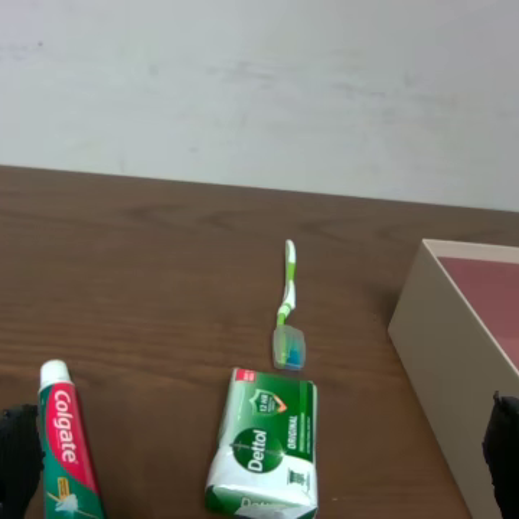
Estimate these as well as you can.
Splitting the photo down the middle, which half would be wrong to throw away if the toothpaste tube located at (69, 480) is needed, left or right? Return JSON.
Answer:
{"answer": "left"}
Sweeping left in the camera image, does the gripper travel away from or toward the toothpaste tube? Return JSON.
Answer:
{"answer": "toward"}
